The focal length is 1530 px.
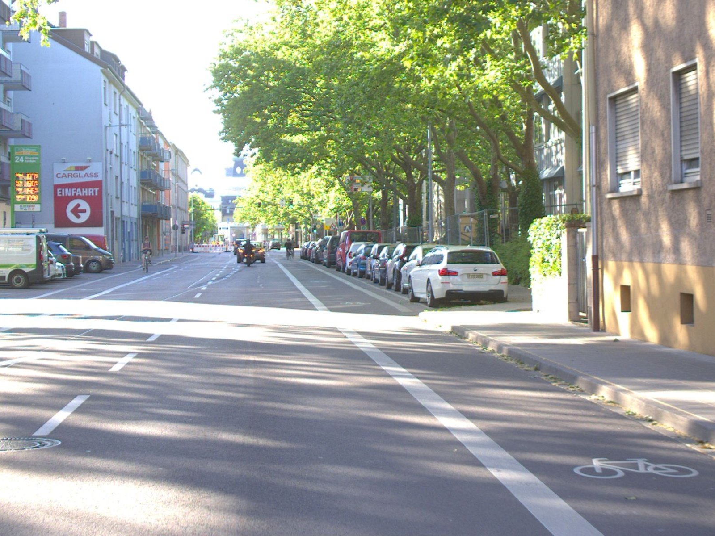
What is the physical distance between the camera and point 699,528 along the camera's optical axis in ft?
25.9

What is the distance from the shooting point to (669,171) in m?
19.8

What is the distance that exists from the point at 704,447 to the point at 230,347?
421 inches

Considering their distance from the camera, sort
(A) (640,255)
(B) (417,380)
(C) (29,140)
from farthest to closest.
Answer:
(C) (29,140) > (A) (640,255) > (B) (417,380)

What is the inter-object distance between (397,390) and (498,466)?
497cm

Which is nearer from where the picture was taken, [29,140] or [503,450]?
[503,450]

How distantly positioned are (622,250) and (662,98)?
3.13 metres

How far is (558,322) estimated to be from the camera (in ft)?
80.6

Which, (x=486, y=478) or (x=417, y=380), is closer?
(x=486, y=478)

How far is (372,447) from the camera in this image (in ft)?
36.1

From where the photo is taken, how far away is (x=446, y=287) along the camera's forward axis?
36.2 metres

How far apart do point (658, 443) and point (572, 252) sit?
1499cm

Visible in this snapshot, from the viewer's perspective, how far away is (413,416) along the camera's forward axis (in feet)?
42.1

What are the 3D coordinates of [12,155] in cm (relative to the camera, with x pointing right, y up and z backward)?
(-1801, 585, -7952)

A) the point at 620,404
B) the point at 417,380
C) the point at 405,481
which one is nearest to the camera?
the point at 405,481

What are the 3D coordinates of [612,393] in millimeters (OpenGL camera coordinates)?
(2460, -1200, -14794)

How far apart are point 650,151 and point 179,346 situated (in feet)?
22.6

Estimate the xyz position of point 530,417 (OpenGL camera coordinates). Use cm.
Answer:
(143, -123, -1268)

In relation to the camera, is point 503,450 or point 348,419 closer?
point 503,450

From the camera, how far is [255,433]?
11.6 metres

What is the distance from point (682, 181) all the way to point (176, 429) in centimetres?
918

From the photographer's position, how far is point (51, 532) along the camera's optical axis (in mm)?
7907

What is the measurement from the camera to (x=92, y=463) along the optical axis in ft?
33.3
